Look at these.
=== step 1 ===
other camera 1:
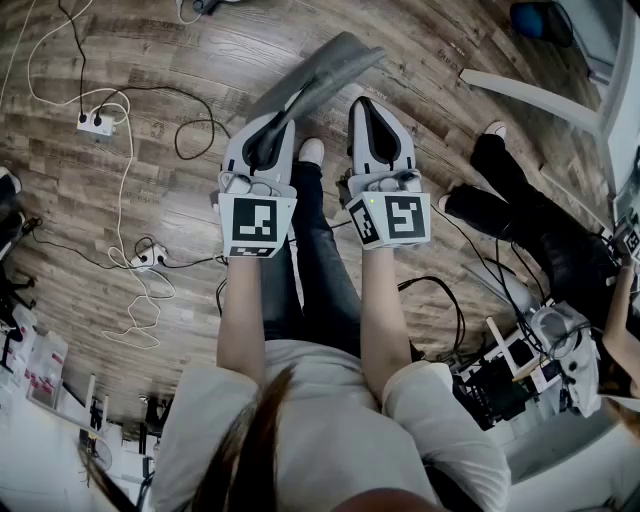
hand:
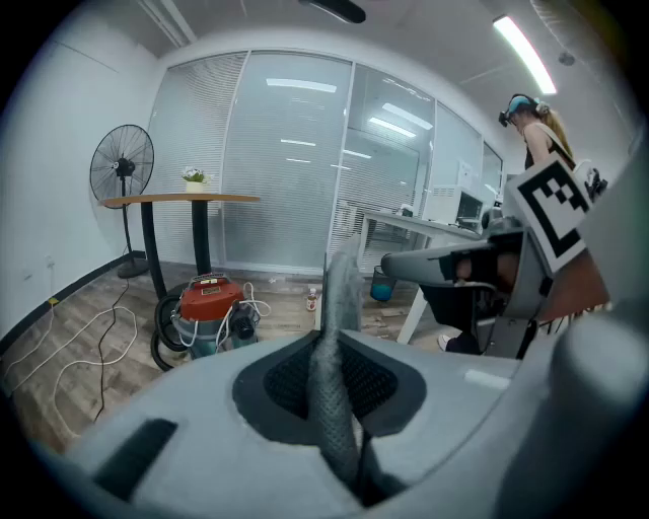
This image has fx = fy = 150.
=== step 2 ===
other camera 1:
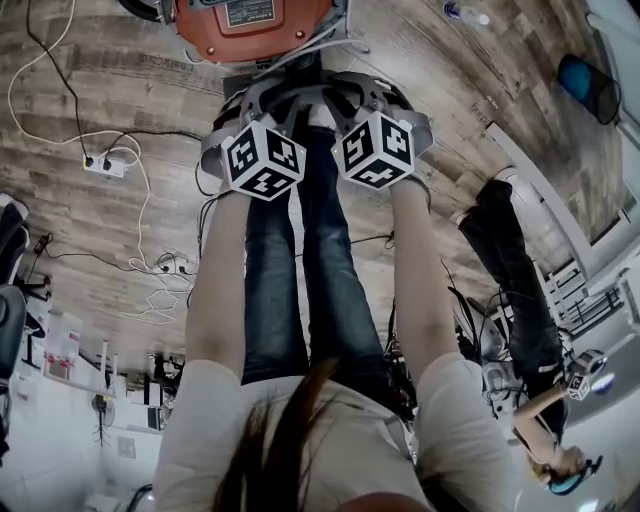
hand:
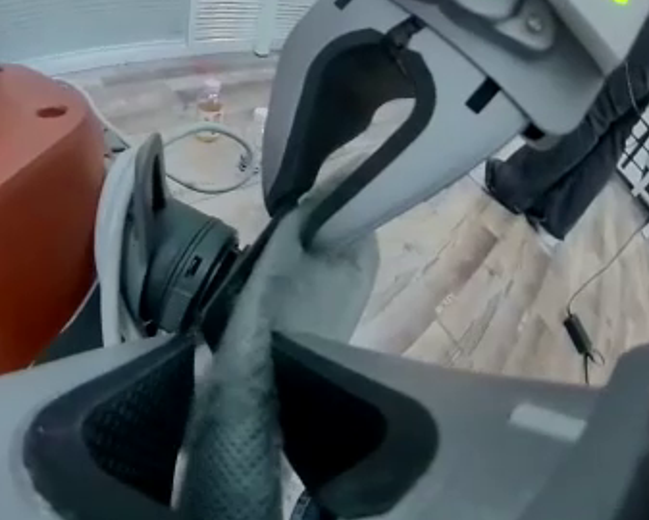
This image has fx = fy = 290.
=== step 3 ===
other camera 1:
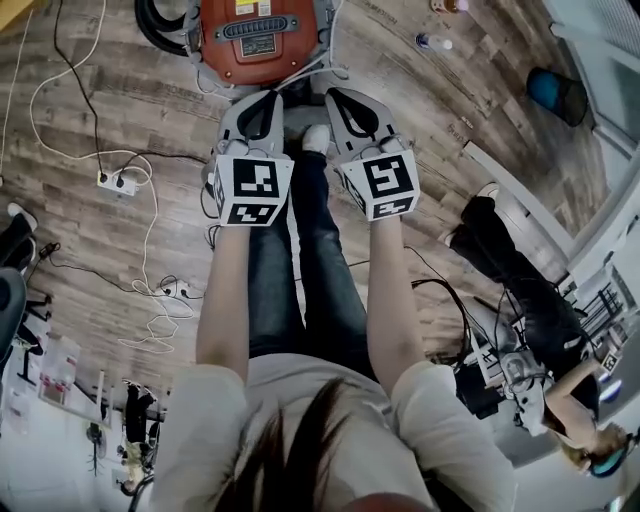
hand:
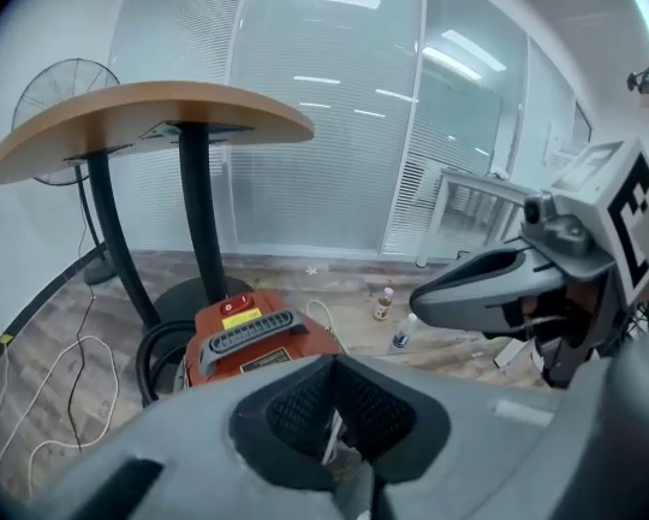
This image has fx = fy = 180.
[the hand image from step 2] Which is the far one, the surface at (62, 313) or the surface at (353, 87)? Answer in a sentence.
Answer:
The surface at (353, 87), it's more distant.
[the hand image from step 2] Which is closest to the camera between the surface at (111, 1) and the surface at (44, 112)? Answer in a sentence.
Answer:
I'd say the surface at (44, 112).
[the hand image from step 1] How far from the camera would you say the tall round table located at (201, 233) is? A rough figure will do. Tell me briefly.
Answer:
675 millimeters or so.
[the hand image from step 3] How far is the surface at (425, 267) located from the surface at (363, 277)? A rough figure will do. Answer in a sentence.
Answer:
They're about 605 millimeters apart.
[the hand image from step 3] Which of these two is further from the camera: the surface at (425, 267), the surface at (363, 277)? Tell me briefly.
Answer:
Looks like the surface at (425, 267).
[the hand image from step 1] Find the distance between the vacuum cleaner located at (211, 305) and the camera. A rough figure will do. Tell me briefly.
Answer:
Roughly 384 millimeters.
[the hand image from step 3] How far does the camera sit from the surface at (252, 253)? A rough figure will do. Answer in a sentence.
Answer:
I'd say 1283 millimeters.
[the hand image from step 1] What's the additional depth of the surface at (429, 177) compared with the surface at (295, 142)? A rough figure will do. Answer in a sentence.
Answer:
My estimate is 278 millimeters.
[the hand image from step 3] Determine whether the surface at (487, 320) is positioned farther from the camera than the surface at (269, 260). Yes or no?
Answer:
No
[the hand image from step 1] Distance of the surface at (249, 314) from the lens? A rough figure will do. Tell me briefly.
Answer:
518 millimeters, roughly.
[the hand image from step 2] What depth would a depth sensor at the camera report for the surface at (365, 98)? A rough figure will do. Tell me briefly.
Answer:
Approximately 139 millimeters.
